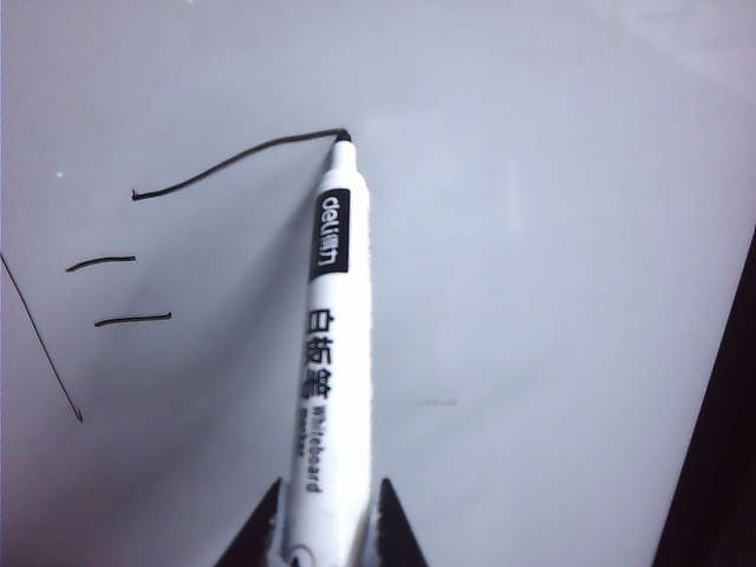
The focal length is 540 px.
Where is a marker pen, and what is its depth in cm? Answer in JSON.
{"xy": [334, 356], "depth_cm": 10.9}
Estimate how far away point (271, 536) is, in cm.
8.0
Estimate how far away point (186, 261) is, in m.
0.201
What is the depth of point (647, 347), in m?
0.199
